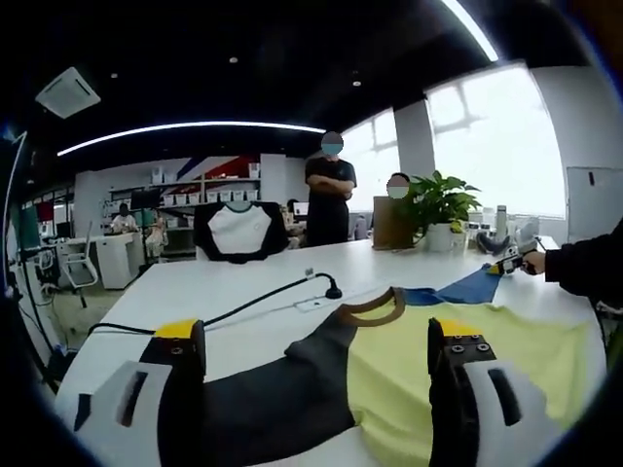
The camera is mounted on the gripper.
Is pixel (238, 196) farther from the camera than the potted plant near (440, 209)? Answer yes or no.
Yes.

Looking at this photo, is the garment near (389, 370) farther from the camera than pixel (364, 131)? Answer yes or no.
No.

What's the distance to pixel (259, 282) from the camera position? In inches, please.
21.0 inches.

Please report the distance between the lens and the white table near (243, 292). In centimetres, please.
46.0 centimetres.

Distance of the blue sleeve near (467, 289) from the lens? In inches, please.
14.5 inches.

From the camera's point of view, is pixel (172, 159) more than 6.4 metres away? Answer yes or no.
No.

